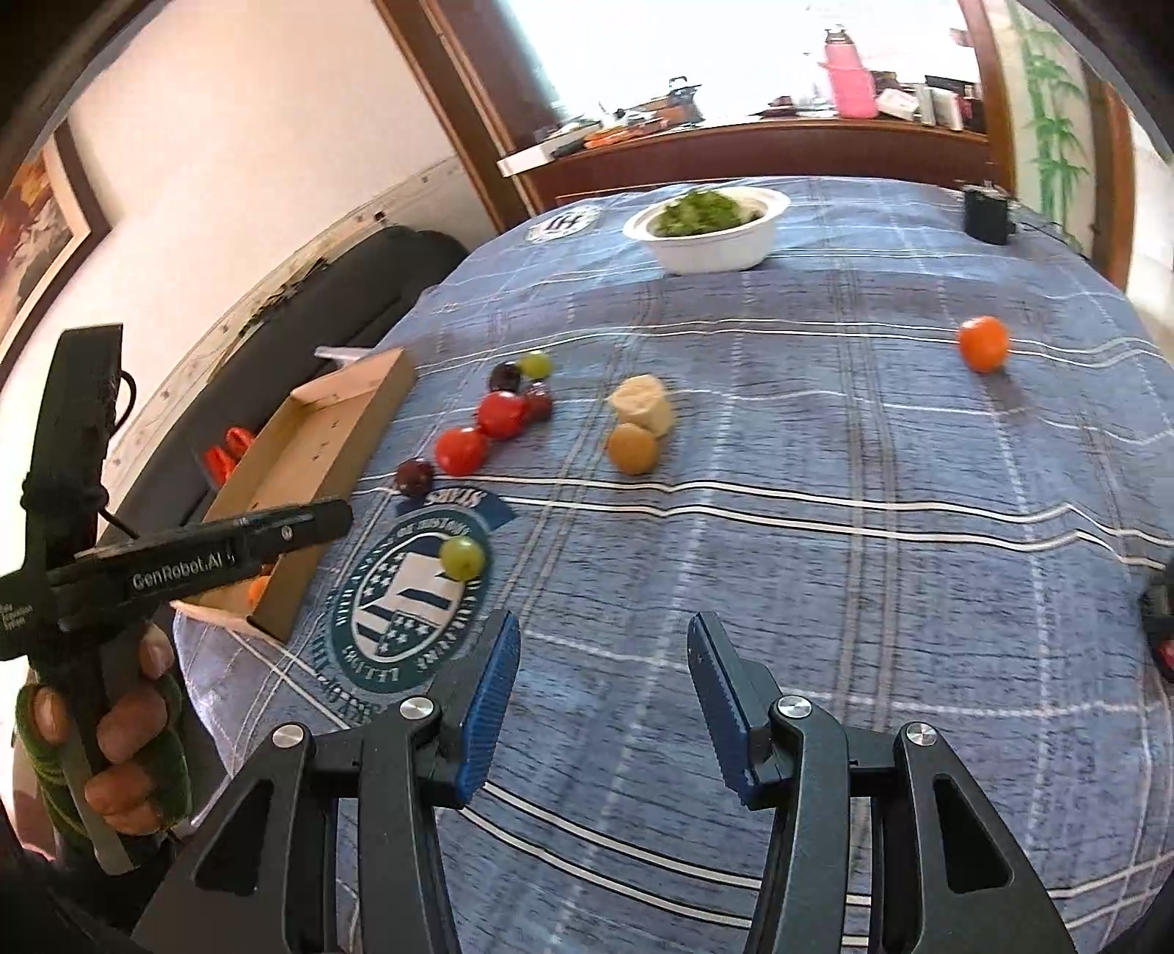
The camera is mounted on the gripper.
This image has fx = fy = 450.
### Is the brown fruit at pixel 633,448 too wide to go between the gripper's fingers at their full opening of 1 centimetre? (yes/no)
yes

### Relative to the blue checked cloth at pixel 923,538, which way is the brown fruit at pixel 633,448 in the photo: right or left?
left

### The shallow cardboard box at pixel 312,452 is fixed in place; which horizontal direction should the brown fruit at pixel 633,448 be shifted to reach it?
left

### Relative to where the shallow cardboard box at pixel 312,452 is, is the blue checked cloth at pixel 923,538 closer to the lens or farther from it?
closer

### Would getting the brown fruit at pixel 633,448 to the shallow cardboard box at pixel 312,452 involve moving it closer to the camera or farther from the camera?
farther

